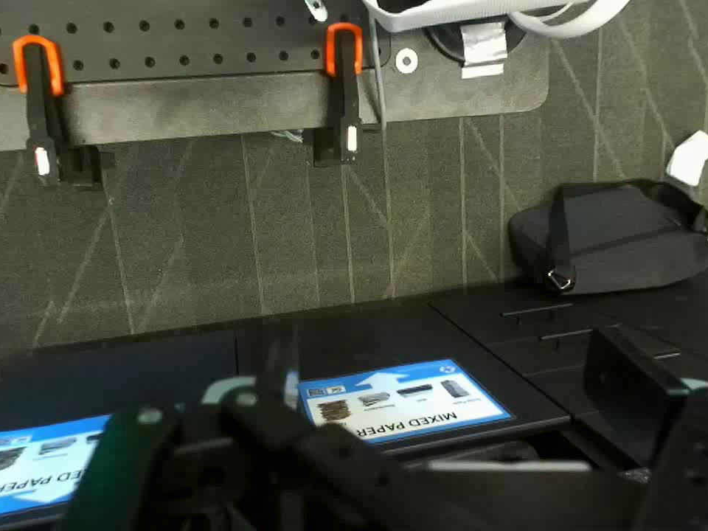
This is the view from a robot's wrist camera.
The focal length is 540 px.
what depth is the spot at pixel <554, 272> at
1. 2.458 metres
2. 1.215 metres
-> 2
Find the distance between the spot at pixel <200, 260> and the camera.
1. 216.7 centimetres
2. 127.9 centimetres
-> 2
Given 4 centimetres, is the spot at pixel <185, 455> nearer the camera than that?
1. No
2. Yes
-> 1
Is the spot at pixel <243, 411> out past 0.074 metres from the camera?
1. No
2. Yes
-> 2
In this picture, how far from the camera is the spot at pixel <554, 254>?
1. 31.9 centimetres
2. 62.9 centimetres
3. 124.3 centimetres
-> 3
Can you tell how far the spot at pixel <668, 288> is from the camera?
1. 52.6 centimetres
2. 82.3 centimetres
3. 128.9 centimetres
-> 3
